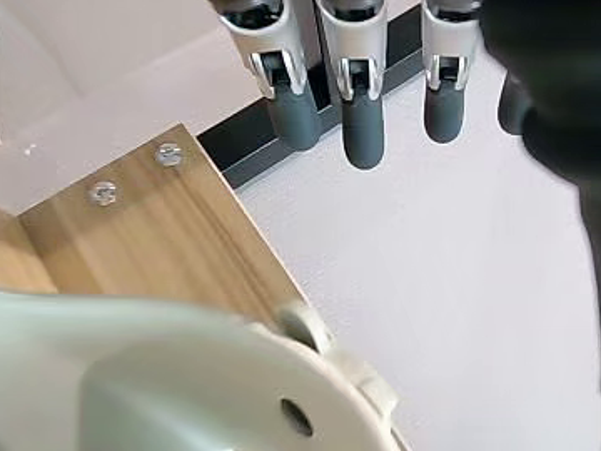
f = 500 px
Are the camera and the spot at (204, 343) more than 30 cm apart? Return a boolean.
False
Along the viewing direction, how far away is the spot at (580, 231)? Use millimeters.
224 mm.
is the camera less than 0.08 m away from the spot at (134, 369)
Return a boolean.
False
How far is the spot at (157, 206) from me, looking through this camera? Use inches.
7 in.
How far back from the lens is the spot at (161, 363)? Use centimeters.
12 cm.
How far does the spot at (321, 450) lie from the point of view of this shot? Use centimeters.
11 cm.
